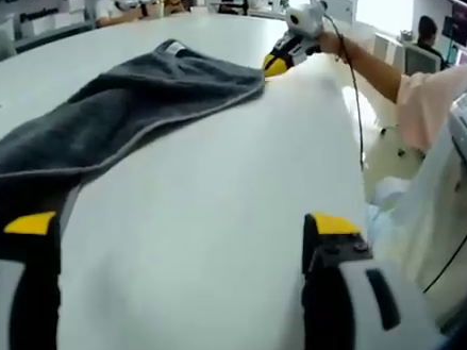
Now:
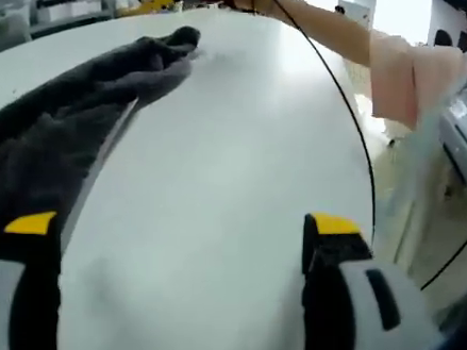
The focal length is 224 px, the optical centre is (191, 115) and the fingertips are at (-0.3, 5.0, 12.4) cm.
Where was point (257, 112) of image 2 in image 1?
[255, 116]
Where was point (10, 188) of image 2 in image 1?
[8, 197]
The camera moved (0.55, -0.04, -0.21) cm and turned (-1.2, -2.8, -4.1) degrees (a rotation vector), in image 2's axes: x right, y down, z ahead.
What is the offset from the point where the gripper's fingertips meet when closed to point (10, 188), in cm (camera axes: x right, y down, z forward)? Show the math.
Match in image 1: (8, 197)
Lens distortion: too large to triangulate
Estimated depth ≈ 15.8 cm
Right of the camera ≈ -17.9 cm
Down from the camera ≈ 7.2 cm
Offset = (right, down, depth) − fingertips = (-17.9, 7.2, 15.8) − (-0.3, 5.0, 12.4) = (-17.6, 2.2, 3.4) cm
Between the fingers? no
